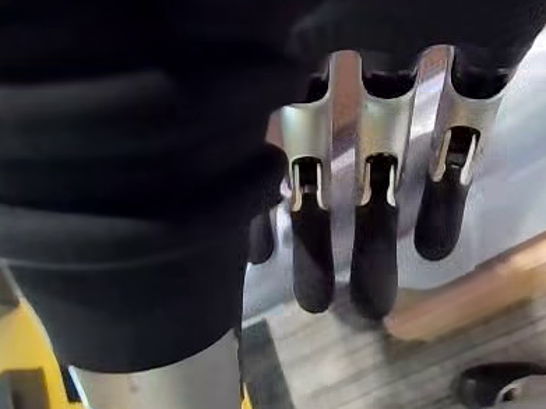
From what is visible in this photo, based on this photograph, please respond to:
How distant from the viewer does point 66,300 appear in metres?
0.062

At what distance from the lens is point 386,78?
11.4 centimetres

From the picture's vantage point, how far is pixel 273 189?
6.6 centimetres

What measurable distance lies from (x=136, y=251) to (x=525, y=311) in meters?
0.576

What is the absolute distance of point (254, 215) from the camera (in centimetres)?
6.6

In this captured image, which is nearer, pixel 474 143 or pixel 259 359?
pixel 474 143

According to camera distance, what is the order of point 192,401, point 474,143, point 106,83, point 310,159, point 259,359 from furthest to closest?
point 259,359 > point 310,159 > point 474,143 > point 192,401 > point 106,83

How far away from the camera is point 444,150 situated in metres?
0.107

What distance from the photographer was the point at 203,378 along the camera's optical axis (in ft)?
0.224

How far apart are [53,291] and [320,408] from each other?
62.8 cm

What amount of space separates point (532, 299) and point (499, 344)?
0.072 metres

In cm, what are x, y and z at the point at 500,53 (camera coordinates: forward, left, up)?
(7.2, -3.9, 2.6)

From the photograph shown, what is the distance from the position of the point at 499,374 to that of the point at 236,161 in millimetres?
556

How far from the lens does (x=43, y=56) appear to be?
4.8 cm

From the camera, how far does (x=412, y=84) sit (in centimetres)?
11.7

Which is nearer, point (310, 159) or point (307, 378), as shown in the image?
point (310, 159)

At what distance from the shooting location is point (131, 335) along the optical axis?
0.207ft

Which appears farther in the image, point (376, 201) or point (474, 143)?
point (376, 201)

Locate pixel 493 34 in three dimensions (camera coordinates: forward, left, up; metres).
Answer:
(0.064, -0.033, 0.025)

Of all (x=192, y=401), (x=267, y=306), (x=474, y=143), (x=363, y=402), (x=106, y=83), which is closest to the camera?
(x=106, y=83)

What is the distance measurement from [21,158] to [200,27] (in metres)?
0.026

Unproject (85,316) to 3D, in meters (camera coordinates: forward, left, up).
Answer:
(0.063, 0.027, -0.016)
